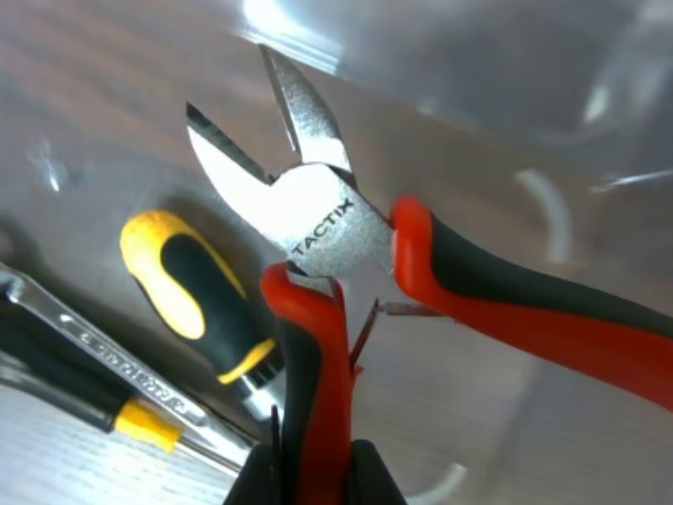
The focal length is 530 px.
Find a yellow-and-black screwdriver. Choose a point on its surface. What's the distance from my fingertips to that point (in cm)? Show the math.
Where the fingertips would meet: pixel (306, 486), depth ≈ 9.5 cm
Yellow-and-black screwdriver: pixel (183, 275), depth ≈ 18.6 cm
Ahead = object depth - fingertip depth = 18.6 - 9.5 = 9.1 cm
Right of the fingertips ≈ -4.3 cm
Down from the fingertips ≈ -4.1 cm
Straight-line distance = sqrt(ahead^2 + right^2 + down^2) = sqrt(9.1^2 + (-4.3)^2 + (-4.1)^2) = 10.9 cm
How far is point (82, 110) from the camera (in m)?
0.206
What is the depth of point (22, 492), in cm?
21.9
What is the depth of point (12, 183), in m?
0.208
